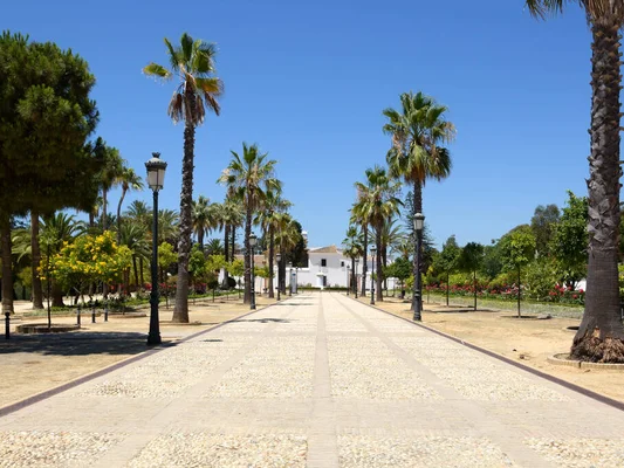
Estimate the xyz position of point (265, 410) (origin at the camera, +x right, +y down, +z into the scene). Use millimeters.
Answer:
(-610, 2296, 8264)

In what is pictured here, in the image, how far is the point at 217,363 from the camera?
42.6ft

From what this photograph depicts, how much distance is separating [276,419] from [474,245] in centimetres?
3241

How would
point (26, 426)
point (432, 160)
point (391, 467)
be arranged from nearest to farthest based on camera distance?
point (391, 467), point (26, 426), point (432, 160)

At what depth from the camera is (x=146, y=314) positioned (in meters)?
33.0

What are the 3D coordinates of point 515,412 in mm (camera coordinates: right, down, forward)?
(2632, 2306, 8161)

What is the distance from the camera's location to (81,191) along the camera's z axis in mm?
16044

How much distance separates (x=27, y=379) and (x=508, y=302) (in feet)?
112

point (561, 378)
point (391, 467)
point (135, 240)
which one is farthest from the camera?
point (135, 240)

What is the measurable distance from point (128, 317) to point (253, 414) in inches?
944

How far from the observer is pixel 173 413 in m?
8.00

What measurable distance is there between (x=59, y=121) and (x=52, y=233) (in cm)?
2895

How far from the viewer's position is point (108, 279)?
33016mm

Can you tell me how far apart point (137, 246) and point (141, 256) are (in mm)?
1047

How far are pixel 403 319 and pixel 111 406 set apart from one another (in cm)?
2141

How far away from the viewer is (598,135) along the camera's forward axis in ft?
41.9

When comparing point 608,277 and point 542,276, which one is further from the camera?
point 542,276

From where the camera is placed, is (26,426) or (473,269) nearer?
(26,426)

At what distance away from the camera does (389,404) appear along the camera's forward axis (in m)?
8.71

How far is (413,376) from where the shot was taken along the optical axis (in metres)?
11.4

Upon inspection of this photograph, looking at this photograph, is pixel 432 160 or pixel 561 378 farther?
pixel 432 160

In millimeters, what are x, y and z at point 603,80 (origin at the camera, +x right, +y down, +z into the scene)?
(5875, -3102, 12714)

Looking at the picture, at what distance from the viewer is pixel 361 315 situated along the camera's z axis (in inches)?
1292
